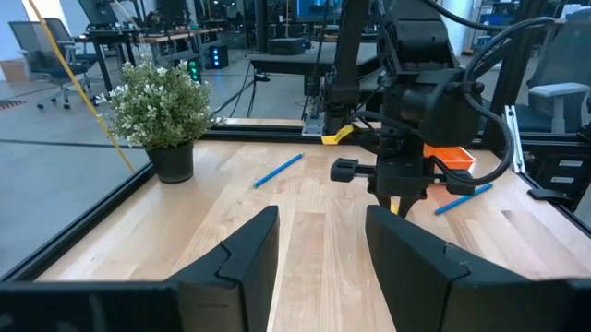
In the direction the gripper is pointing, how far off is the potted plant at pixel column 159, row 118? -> About 375 millimetres.
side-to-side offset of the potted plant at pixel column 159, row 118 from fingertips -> I'd say 232 millimetres left.
